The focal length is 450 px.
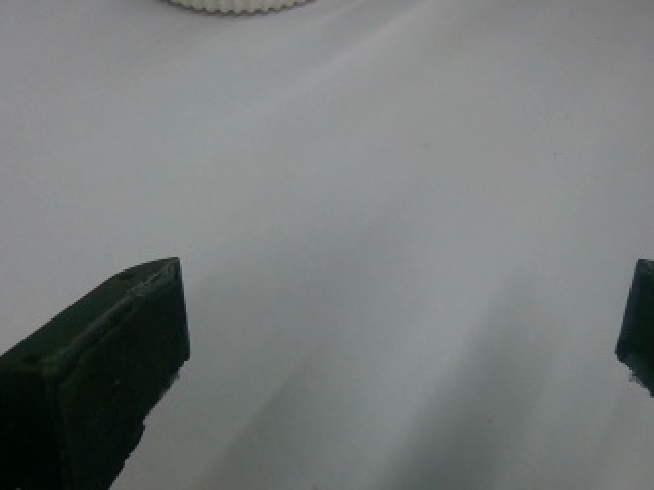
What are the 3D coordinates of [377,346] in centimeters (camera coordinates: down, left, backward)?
(3.1, -1.6, -13.7)

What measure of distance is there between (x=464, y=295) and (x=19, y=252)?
0.15 meters

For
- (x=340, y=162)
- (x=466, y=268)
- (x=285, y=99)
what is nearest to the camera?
(x=466, y=268)

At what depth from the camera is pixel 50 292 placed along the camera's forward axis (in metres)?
0.15

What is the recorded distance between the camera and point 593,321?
0.460 feet

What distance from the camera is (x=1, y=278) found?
0.15 m

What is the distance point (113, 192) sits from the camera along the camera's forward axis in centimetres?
17.2

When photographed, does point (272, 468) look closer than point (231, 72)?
Yes

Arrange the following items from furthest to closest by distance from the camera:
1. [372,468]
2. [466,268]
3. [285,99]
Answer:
[285,99] > [466,268] > [372,468]

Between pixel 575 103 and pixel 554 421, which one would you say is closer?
pixel 554 421

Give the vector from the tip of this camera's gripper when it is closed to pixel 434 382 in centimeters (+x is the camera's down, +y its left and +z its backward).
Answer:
(3.3, -1.3, -1.7)

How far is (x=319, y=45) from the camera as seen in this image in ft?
0.76

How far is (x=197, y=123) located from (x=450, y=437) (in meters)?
0.16

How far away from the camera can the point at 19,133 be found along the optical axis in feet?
0.62

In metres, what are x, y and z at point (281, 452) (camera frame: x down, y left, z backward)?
(0.056, 0.012, -0.120)

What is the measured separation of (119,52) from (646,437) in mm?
266

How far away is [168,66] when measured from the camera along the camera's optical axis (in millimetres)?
219

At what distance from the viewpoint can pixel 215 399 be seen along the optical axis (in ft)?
0.42

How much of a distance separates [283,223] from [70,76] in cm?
13.3

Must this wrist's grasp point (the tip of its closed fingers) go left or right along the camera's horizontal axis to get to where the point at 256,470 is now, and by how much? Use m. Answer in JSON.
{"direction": "left", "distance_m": 0.037}

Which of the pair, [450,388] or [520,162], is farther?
[520,162]

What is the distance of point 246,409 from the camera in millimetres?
126

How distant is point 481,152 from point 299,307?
0.346 ft

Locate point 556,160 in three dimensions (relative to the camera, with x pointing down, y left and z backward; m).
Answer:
(-0.037, -0.100, -0.184)

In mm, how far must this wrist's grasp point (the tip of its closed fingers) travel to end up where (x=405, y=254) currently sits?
45

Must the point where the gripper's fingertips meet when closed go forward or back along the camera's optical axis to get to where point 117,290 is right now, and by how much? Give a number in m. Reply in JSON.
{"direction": "back", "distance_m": 0.036}

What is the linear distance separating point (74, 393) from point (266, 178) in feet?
0.41
